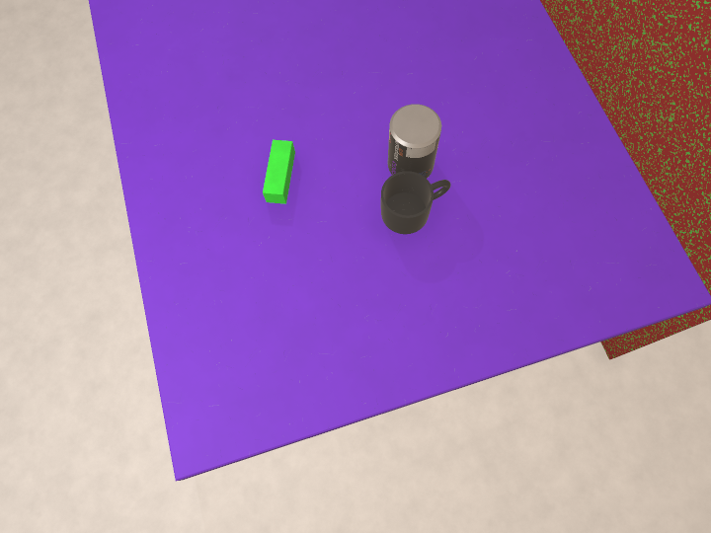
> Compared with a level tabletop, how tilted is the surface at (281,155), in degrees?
0
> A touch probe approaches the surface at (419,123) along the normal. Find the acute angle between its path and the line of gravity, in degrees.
0
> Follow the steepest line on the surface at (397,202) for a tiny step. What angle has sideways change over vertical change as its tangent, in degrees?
90
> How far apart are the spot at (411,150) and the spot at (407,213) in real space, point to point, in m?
0.110
